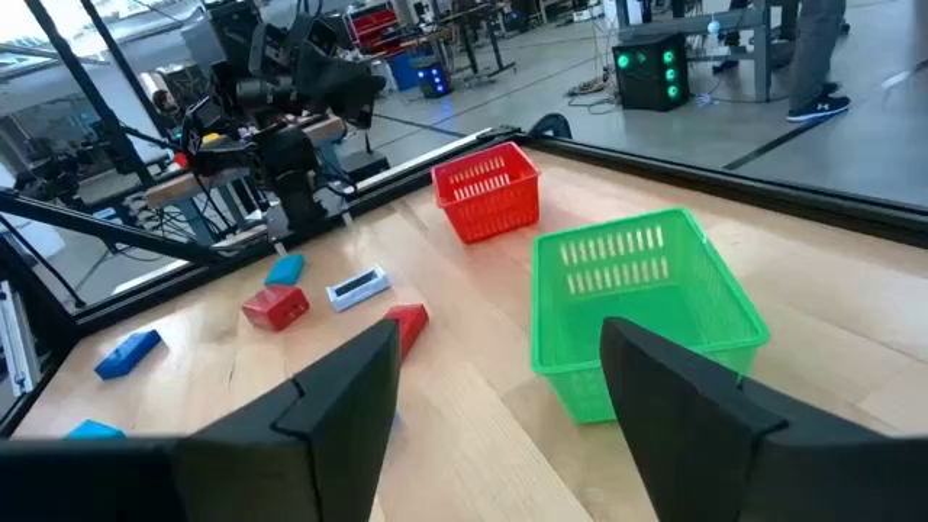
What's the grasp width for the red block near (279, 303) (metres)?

0.063m

